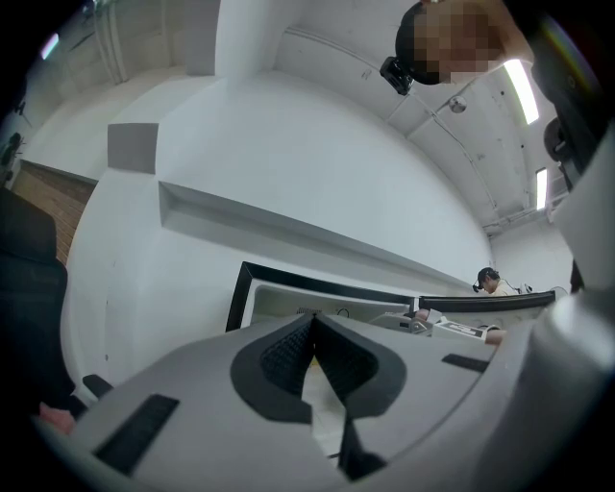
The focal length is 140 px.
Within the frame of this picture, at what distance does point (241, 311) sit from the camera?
195 mm

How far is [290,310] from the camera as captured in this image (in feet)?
1.37

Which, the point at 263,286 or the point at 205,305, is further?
the point at 205,305

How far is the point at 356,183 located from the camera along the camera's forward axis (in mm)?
766

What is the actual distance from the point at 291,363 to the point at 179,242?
2.458 feet

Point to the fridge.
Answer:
[289,299]

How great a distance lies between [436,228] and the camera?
1.04 m

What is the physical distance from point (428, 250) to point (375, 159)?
2.556ft

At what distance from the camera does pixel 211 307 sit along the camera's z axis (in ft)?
1.73

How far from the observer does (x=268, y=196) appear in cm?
56.4

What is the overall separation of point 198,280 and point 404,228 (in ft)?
3.81

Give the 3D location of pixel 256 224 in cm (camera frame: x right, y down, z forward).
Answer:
(-26.2, -10.1, 68.7)

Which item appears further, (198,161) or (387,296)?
(198,161)

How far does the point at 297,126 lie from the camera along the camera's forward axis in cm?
72.9

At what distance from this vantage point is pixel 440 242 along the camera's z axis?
1012mm

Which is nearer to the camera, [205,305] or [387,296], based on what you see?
[387,296]

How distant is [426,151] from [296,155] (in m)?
2.04

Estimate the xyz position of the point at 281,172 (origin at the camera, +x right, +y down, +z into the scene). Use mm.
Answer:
(-127, -328, 610)
